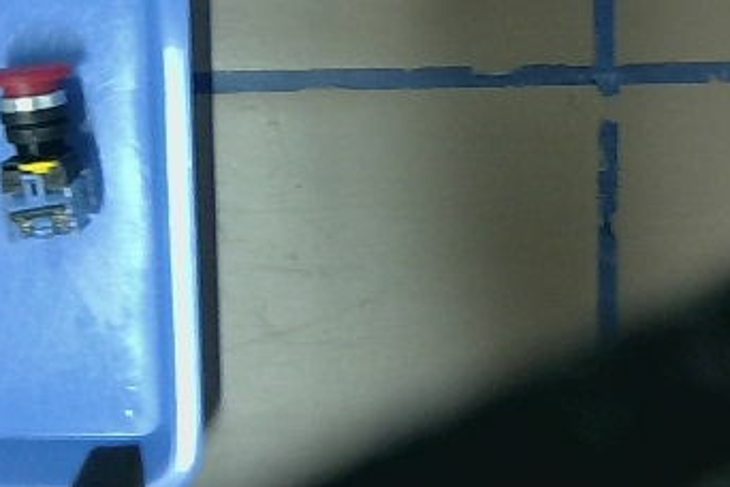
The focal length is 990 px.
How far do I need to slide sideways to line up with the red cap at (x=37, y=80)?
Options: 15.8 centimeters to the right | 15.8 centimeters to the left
15.8 centimeters to the left
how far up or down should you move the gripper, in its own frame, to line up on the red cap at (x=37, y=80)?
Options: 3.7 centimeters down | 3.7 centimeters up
3.7 centimeters up
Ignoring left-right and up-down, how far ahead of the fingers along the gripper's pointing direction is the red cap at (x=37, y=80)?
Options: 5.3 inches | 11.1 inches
11.1 inches
